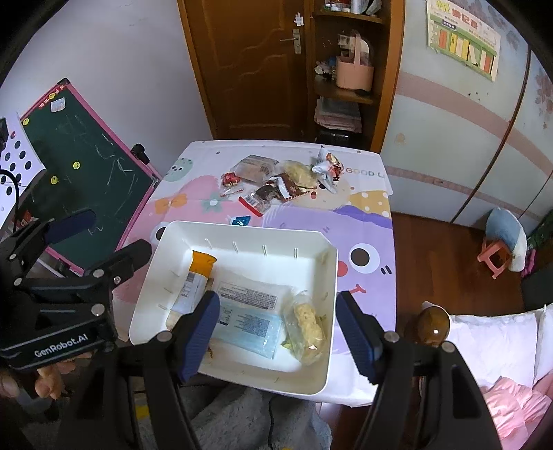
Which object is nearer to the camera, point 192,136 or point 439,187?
point 439,187

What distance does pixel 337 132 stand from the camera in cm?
109.1

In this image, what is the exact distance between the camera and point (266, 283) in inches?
14.49

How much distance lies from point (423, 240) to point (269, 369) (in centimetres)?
128.0

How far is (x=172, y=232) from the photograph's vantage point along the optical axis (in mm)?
376

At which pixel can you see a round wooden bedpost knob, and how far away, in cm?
[432,325], 38.2 cm

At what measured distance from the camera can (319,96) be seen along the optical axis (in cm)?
123.0

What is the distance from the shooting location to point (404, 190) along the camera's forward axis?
107.1 cm

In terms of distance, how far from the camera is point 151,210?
514 millimetres

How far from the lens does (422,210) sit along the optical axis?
115.8 cm

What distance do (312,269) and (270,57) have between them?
56.93 inches

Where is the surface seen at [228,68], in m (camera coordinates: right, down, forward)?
(-0.355, -1.238, 1.143)

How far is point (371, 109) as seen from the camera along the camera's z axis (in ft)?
2.685

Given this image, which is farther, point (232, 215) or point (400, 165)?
point (400, 165)

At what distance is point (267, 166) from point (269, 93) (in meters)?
1.225

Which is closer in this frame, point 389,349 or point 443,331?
point 389,349

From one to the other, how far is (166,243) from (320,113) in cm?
112.4

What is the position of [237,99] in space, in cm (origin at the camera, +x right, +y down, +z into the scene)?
(-30.7, -108.3, 137.5)
